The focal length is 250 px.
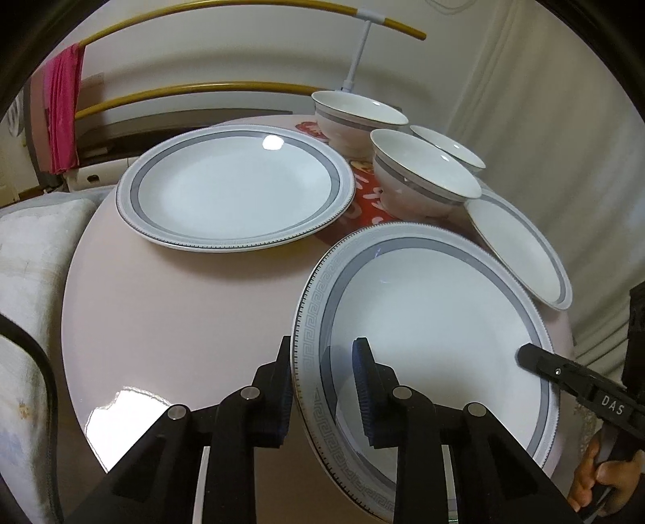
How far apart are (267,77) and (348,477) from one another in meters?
1.352

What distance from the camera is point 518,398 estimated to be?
12.6 cm

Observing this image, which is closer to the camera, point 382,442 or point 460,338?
point 382,442

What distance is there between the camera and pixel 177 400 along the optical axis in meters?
0.108

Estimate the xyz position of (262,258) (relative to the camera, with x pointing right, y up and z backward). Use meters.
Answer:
(-0.044, 0.010, -0.179)

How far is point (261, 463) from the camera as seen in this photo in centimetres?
9.9

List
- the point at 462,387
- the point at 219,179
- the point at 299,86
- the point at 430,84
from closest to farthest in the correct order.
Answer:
the point at 462,387 < the point at 219,179 < the point at 299,86 < the point at 430,84

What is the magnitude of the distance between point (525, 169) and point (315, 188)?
1046 mm

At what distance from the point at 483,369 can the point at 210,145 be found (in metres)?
0.329

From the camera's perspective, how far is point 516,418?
113 mm

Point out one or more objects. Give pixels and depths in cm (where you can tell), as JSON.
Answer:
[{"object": "round pink table", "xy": [182, 315], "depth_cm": 13.8}, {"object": "small plate", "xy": [520, 250]}]

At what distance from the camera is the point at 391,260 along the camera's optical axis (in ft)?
0.521

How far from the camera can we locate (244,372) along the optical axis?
0.128 meters

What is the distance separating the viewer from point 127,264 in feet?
0.479

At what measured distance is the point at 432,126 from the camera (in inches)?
47.75

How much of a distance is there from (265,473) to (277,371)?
67 mm

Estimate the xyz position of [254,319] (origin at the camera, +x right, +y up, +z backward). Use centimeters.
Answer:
(-4.2, -2.9, -14.9)

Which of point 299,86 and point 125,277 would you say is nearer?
point 125,277
